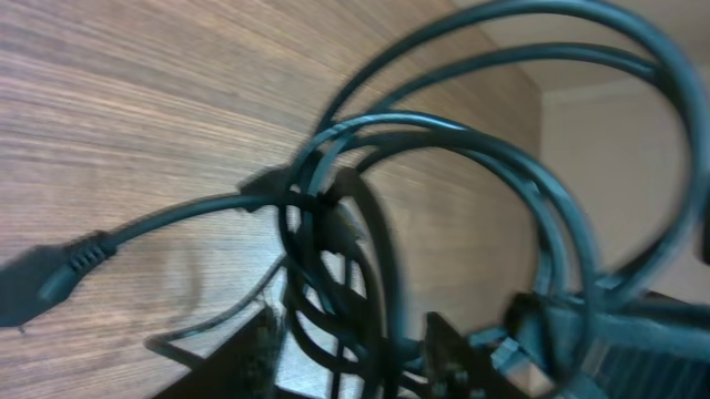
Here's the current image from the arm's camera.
Operator: Could you estimate how far the spot at pixel x=202, y=325 is from the camera? Roughly is fine.
Robot: about 0.25 m
Operator: Guess how far the spot at pixel x=409, y=334 is from the lens. Roughly is fine.
Robot: about 0.42 m
Operator: What's the camera's distance to the spot at pixel x=416, y=227? Roughly is fine.
Robot: about 0.43 m
Operator: Find the depth of the spot at pixel x=42, y=108. Roughly is fine.
Robot: about 0.19 m
